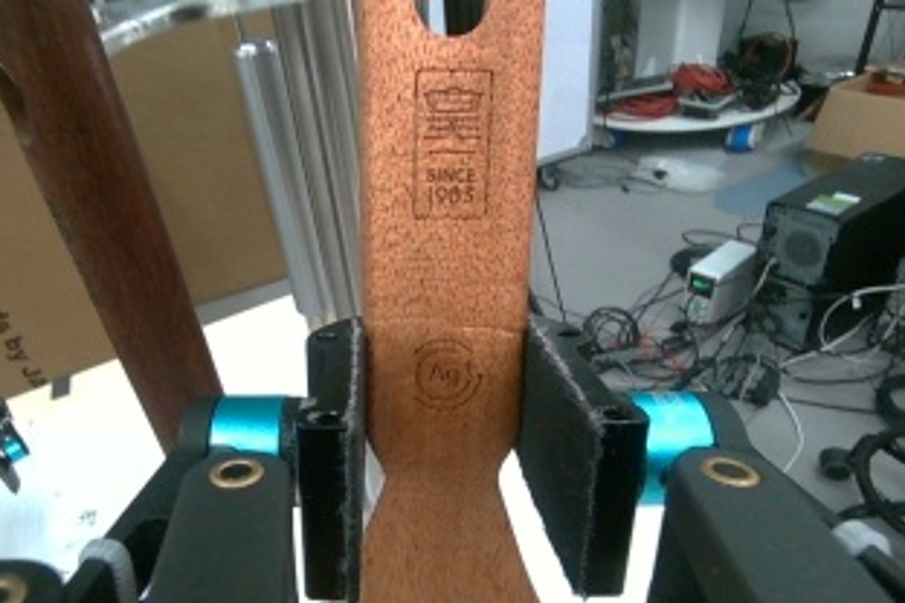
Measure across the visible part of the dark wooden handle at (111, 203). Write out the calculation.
True size ≈ 1.7 cm
Endpoints: (58, 228), (150, 185)
Apparent size = √((150 - 58)² + (228 - 185)²) = 102 px
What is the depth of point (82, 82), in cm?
9.8
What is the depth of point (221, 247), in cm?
203.4
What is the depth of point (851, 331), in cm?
145.9
